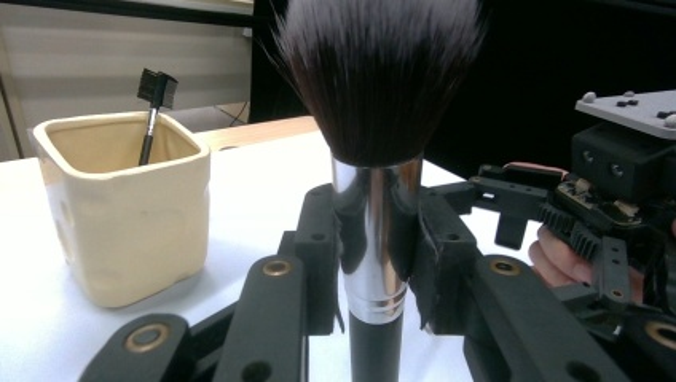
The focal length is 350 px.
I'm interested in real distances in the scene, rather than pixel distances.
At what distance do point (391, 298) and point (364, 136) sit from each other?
1.85 inches

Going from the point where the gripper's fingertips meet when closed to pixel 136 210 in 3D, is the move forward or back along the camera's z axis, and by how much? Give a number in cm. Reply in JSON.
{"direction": "forward", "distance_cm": 8.6}

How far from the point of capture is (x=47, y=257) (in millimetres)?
258

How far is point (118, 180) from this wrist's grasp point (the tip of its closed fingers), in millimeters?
146

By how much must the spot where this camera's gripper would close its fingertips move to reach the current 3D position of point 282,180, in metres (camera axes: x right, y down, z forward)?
(-0.078, -0.020, 0.315)

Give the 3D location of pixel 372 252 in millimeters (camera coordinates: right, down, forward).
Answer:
(8, 15, 87)

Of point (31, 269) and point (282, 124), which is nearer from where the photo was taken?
point (31, 269)

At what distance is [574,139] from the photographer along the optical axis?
0.626 ft

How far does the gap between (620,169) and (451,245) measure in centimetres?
15.5

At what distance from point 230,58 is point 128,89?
1.607ft

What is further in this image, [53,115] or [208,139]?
[53,115]

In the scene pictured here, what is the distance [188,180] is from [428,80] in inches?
7.41

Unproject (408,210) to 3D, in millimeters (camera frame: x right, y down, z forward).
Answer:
(17, 5, 85)

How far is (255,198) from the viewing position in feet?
1.259

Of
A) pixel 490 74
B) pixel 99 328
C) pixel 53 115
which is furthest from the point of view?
pixel 53 115

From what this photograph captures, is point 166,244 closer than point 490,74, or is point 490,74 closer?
point 166,244

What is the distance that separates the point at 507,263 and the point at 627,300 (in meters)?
0.111

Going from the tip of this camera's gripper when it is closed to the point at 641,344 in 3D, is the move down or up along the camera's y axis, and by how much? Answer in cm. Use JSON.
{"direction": "down", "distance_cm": 1.7}

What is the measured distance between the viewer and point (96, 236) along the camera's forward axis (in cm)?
19.5

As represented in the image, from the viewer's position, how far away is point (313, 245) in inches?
3.00

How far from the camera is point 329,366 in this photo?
9.20 inches

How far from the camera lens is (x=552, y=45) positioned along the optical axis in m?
0.854

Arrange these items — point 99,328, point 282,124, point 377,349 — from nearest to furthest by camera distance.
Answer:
point 377,349
point 99,328
point 282,124

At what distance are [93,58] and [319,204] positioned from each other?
152.0 centimetres

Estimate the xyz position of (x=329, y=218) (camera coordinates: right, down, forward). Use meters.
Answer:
(-0.002, 0.007, 0.087)

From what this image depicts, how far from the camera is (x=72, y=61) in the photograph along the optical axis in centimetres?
119.5

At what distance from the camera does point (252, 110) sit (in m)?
1.438
